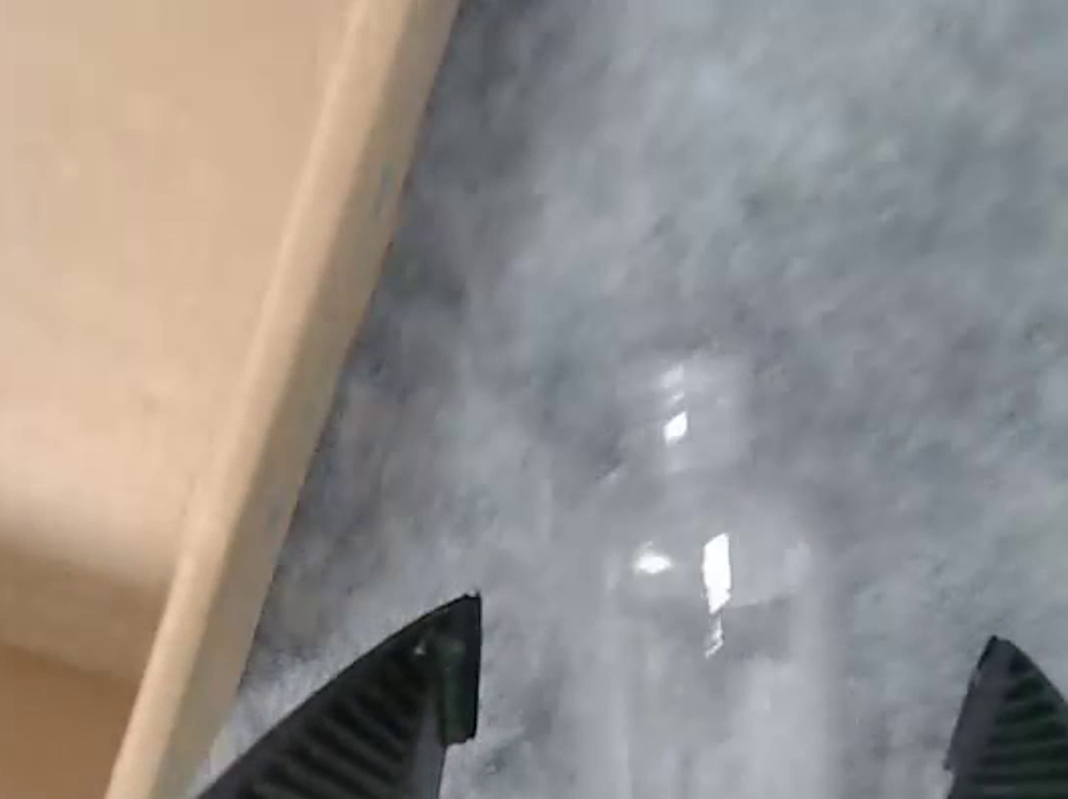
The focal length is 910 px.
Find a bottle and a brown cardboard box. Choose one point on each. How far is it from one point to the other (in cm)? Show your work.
Bottle: pixel (699, 691), depth ≈ 17.0 cm
Brown cardboard box: pixel (156, 180), depth ≈ 14.9 cm
Gap across the image ≈ 12.7 cm
Depth gap = 17.0 − 14.9 = 2.1 cm
Straight-line distance = √(gap across the image² + depth gap²) = √(12.7² + 2.1²) = 12.9 cm
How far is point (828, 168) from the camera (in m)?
0.153
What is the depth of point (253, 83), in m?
0.147
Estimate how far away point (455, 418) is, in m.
0.158
